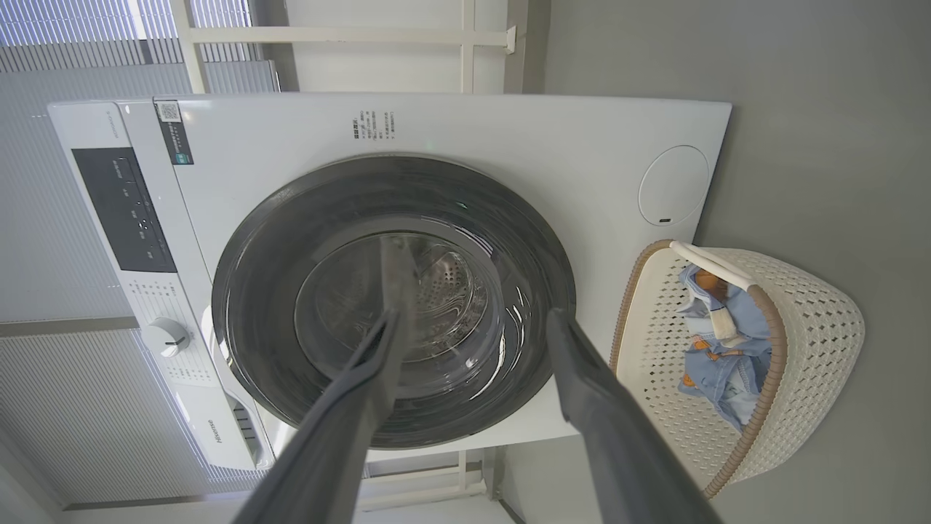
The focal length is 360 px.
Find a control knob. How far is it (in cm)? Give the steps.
Location: (166, 336)
Opposite edges: (154, 320), (177, 353)
Size in the image = sqrt((177 - 154)^2 + (353 - 320)^2) = 40 px
True size: about 5.3 cm
Depth = focal length * true size / size in the image = 360 * 5.3 / 40 = 47.7 cm
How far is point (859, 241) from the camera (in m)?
0.320
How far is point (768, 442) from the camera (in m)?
0.328
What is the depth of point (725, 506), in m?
0.496
